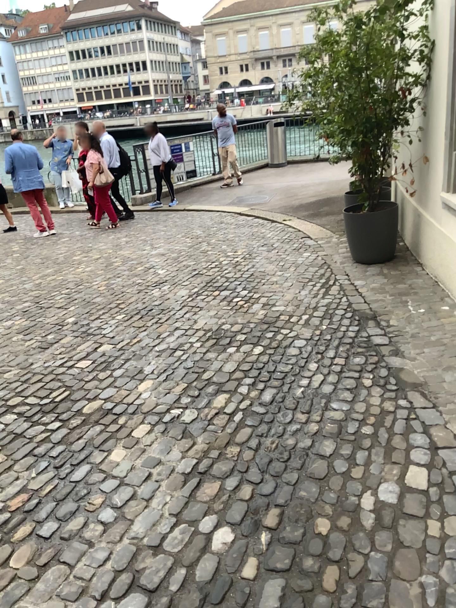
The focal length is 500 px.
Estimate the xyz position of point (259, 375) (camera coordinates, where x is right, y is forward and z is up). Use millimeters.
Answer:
(200, 3143, -487)

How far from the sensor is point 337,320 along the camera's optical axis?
12.6ft

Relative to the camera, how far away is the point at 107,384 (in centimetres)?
318

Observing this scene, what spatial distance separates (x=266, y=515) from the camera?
203 centimetres

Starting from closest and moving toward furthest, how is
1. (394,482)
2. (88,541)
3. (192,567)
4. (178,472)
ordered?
1. (192,567)
2. (88,541)
3. (394,482)
4. (178,472)

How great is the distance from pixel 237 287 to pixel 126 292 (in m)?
1.11

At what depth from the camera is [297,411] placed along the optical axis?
8.96 ft

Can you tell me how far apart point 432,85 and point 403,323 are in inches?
78.9

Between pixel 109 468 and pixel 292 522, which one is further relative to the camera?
pixel 109 468

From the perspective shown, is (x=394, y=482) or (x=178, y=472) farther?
(x=178, y=472)

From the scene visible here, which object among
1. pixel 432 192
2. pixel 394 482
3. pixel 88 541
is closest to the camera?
pixel 88 541

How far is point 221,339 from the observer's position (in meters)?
3.68

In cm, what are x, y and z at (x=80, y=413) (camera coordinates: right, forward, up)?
(-84, 288, -66)

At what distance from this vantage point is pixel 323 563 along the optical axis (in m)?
1.79

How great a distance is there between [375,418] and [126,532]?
1346mm

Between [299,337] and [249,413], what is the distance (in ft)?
3.33

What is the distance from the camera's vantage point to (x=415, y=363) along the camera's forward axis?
3088 mm

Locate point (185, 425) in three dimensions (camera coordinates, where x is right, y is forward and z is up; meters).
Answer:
(-0.22, 2.69, -0.68)

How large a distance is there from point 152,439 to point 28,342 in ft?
6.07

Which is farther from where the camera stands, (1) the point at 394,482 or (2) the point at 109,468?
(2) the point at 109,468

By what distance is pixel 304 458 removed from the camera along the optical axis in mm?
2342

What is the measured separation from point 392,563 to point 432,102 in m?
3.65

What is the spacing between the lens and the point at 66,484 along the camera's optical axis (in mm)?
2307
